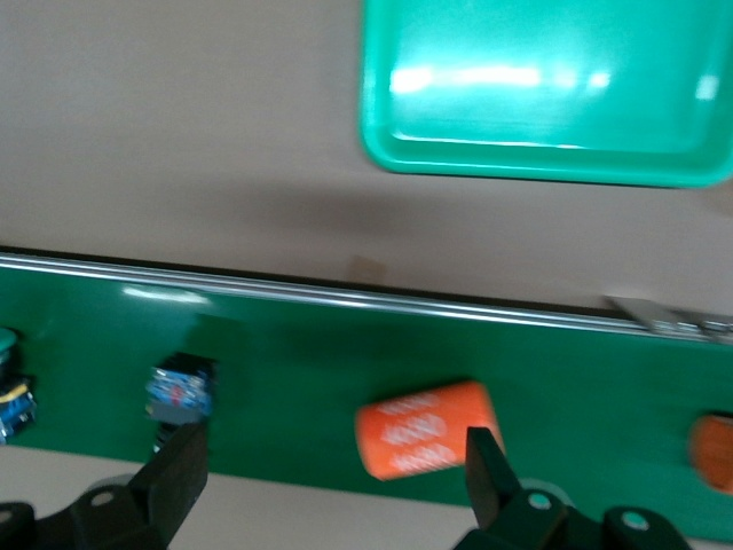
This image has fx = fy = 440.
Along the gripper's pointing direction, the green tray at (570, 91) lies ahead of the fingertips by 16 centimetres.
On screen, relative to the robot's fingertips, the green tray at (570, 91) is higher.
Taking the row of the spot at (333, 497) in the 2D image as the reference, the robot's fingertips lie above it.
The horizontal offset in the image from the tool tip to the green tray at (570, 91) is 15 centimetres right.
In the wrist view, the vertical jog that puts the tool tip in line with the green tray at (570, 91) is 17 centimetres up.
